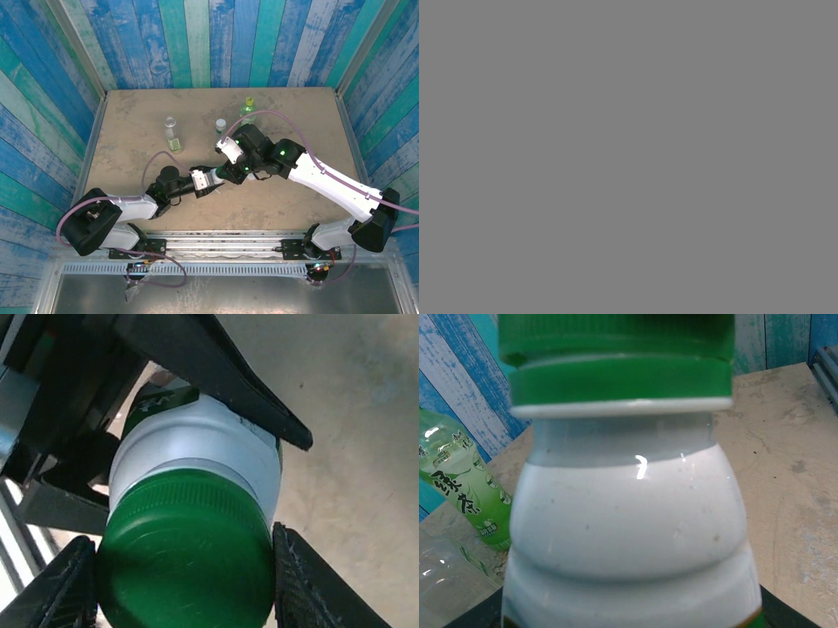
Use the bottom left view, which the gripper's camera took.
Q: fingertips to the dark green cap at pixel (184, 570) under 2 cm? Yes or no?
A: Yes
